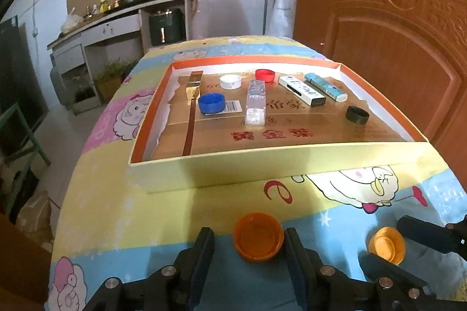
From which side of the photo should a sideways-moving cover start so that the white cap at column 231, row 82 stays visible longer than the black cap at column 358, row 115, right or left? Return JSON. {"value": "right"}
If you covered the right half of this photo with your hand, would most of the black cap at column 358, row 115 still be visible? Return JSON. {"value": "no"}
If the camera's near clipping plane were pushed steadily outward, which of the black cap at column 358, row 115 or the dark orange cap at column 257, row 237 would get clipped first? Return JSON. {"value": "the dark orange cap"}
